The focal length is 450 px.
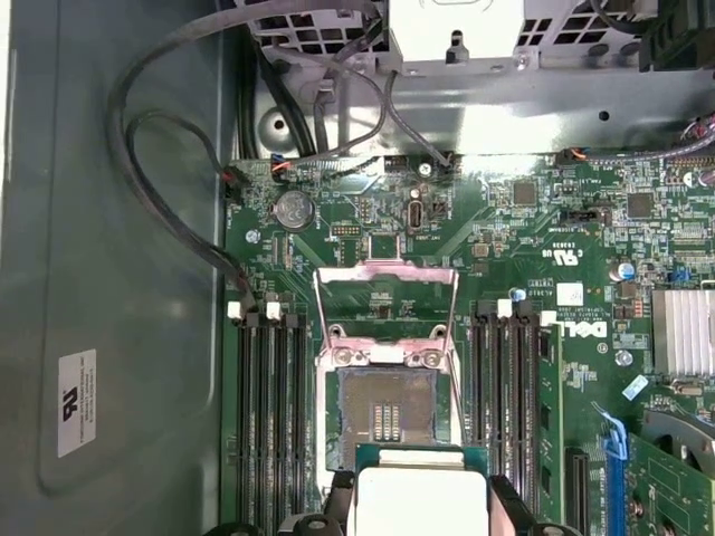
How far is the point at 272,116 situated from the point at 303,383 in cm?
15.7

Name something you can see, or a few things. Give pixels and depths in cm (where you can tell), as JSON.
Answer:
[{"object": "cover", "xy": [388, 270]}, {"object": "socket", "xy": [385, 420], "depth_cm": 23.2}]

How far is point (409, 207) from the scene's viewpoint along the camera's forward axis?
9.24 inches

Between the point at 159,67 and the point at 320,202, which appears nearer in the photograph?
the point at 159,67

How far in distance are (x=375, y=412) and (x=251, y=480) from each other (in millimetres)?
77

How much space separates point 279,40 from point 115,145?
5.18 inches

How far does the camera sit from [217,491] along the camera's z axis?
9.51 inches

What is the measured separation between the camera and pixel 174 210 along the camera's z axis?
19.9cm

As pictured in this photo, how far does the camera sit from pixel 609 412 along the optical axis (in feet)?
0.737

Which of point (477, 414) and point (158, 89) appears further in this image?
point (477, 414)

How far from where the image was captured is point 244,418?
0.779 ft

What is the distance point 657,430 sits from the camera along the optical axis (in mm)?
193

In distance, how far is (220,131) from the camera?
0.809 ft

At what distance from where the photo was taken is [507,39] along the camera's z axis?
0.158 meters

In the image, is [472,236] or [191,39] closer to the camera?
[191,39]

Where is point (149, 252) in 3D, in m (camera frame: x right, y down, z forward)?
(-0.084, -0.008, 0.178)

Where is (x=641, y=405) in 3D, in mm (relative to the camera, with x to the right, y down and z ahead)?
(144, 68, 223)

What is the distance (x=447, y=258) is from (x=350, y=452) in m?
0.114
